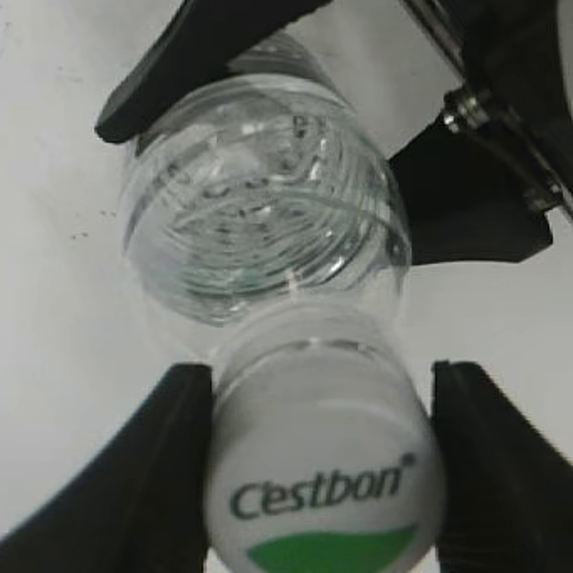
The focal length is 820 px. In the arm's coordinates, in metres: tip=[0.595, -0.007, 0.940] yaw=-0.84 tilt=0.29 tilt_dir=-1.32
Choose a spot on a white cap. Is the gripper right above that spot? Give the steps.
White cap: pixel (323, 494)
Where the gripper would land: (327, 433)
Offset right in the image ≈ -0.005 m
Offset up in the image ≈ 0.007 m, after correcting for the viewing angle (in raw pixels, the point is below the landing spot)
Image right, in the arm's axes = (cos(yaw), sin(yaw)) = (cos(-0.84), sin(-0.84)) = (0.667, -0.745)
Image up, in the arm's axes = (-sin(yaw), cos(yaw)) = (0.745, 0.667)
Move = offset right × image right + offset up × image up = -0.005 × (0.667, -0.745) + 0.007 × (0.745, 0.667) = (0.002, 0.008) m
New position = tip + move = (0.595, -0.007) + (0.002, 0.008) = (0.597, 0.001) m
Length of the move = √(0.002² + 0.008²) = 0.008 m
Lined up (within 0.02 m)? 0.008 < 0.02, so yes
